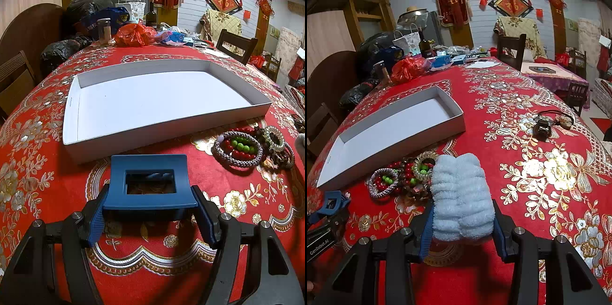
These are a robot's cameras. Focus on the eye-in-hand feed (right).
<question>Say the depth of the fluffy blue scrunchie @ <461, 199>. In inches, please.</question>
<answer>about 3.9 in</answer>
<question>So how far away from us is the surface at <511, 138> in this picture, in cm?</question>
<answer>about 21.4 cm</answer>
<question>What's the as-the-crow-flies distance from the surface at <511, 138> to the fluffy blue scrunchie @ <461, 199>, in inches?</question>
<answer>about 5.9 in</answer>
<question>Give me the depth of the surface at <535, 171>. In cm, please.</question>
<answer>about 16.5 cm</answer>
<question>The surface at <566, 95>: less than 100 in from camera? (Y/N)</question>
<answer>Y</answer>
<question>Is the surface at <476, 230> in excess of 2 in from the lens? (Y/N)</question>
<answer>Y</answer>
